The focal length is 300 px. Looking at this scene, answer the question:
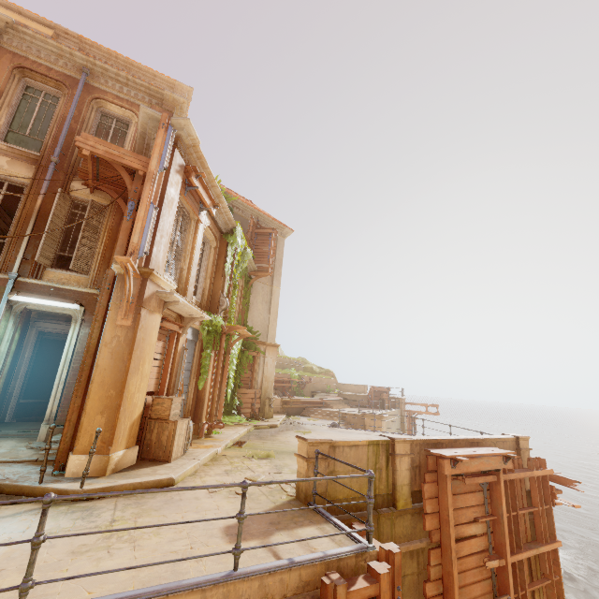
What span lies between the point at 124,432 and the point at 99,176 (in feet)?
26.7

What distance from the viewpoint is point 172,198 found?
28.2ft

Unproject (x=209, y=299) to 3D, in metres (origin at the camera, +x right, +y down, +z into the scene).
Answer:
(-3.80, -0.02, 12.59)

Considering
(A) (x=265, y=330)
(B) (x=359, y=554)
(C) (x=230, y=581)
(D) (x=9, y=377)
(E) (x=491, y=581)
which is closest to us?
(C) (x=230, y=581)

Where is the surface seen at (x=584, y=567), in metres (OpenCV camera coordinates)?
(17.89, 16.83, 18.80)

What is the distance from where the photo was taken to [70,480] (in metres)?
5.80

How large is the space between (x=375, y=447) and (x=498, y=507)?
401 centimetres

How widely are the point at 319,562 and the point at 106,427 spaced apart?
16.7 ft

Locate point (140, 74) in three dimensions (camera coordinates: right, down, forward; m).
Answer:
(-8.02, -11.38, 15.15)

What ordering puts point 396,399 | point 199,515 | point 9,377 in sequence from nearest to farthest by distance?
1. point 199,515
2. point 9,377
3. point 396,399

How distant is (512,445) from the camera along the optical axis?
9336 mm

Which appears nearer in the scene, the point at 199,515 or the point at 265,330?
the point at 199,515

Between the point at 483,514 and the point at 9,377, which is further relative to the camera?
the point at 9,377

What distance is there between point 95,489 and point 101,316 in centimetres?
354

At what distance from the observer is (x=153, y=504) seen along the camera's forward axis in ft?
17.7

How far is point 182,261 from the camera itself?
10508 mm

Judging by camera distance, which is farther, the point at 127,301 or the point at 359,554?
the point at 127,301

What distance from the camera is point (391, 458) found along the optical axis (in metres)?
7.16

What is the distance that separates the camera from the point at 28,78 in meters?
10.4

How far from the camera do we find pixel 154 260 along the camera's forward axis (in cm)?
784

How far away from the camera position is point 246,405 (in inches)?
683

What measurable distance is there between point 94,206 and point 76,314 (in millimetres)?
3947

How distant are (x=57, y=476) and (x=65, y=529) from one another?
2142 mm
